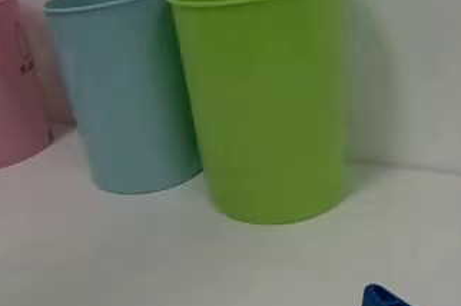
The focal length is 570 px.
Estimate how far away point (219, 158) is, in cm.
53.1
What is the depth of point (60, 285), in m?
0.519
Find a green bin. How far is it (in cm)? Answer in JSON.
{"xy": [264, 73], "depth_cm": 46.1}
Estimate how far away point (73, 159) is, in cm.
76.4
